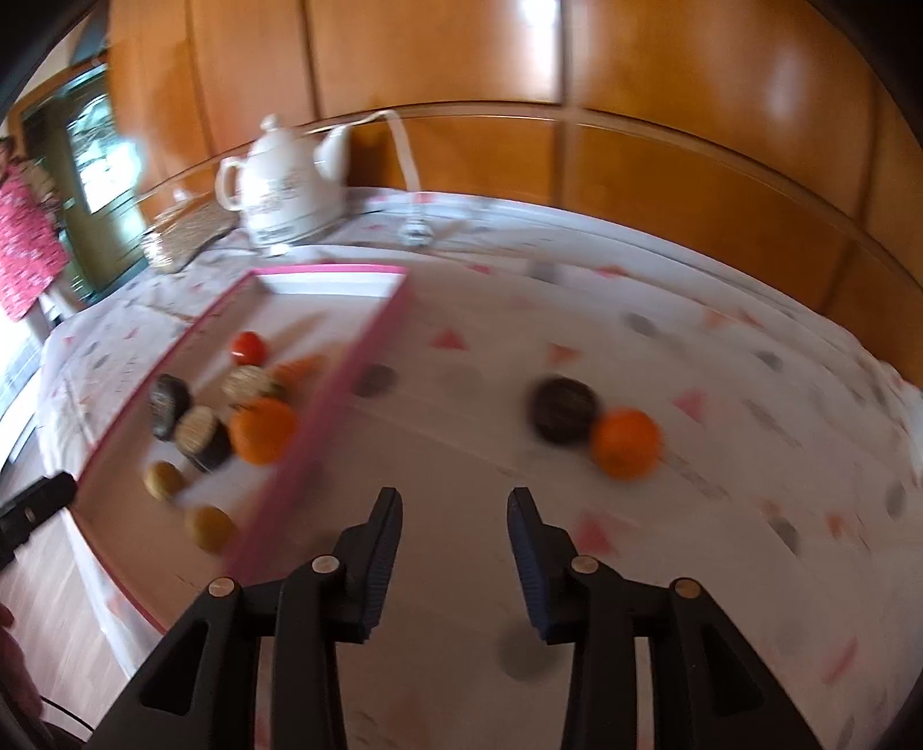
depth of the white kettle located at <286, 194>
A) 22 cm
B) 35 cm
Answer: B)
Tell which is farther away: the small dark round fruit located at <562, 404> or the smaller orange located at <626, 441>.
A) the small dark round fruit
B) the smaller orange
Answer: A)
How far should the jaws open to grab the small dark round fruit located at <562, 404>? Give it in cm. No need to be exact.
Answer: 4 cm
